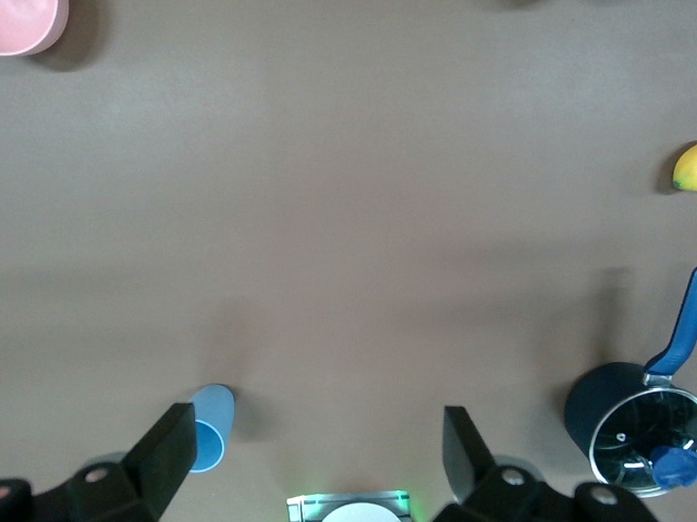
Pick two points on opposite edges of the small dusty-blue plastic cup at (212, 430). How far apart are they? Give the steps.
Real size ~ 11.9 cm
Edges: (212, 384), (212, 469)
Size in the image = 469 - 384 = 85 px
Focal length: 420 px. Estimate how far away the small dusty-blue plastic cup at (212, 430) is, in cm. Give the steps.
Distance = focal length * real size / size in the image = 420 * 11.9 / 85 = 58.8 cm
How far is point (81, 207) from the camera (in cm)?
54.9
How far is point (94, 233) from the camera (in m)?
0.558
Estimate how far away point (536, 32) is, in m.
0.512
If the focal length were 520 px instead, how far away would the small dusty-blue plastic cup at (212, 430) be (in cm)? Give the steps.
Distance = focal length * real size / size in the image = 520 * 11.9 / 85 = 72.8 cm
